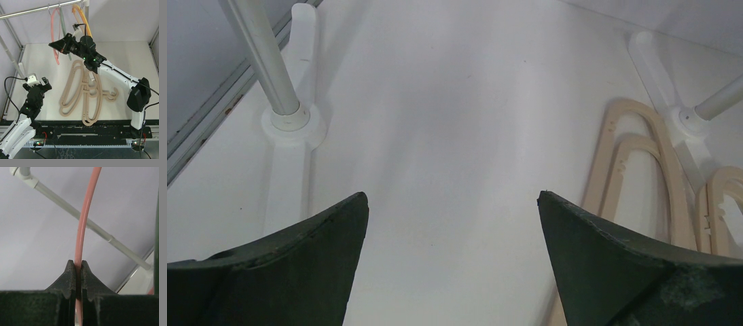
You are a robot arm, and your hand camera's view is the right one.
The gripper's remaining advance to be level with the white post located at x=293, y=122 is 5.5 inches.
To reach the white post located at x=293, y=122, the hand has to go left.
